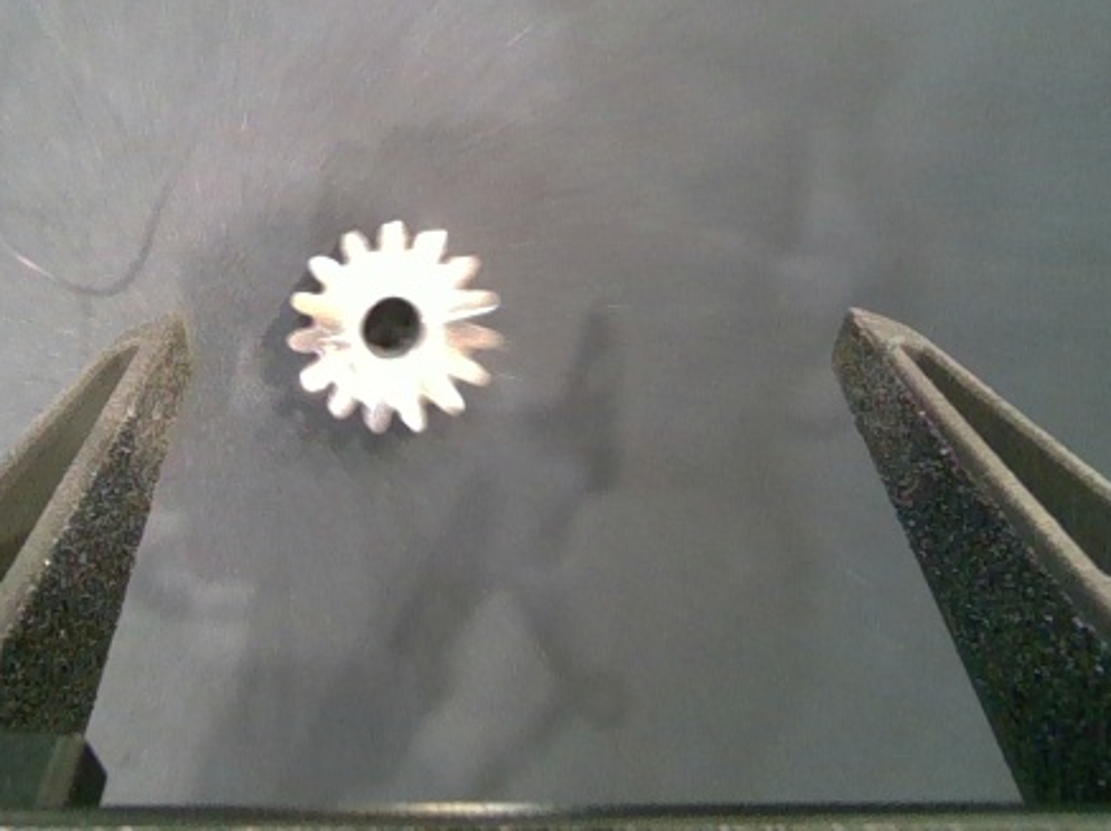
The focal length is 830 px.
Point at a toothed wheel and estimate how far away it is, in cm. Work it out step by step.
Position in the image: (392, 336)
Edges: (387, 225), (398, 415)
Apparent size = √((398 − 387)² + (415 − 225)²) = 190 px
Real size ≈ 4.5 cm
Depth = focal length × real size ÷ apparent size = 830 × 4.5 ÷ 190 = 19.7 cm
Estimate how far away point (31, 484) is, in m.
0.091
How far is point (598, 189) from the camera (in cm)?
22.6
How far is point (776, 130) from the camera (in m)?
0.230
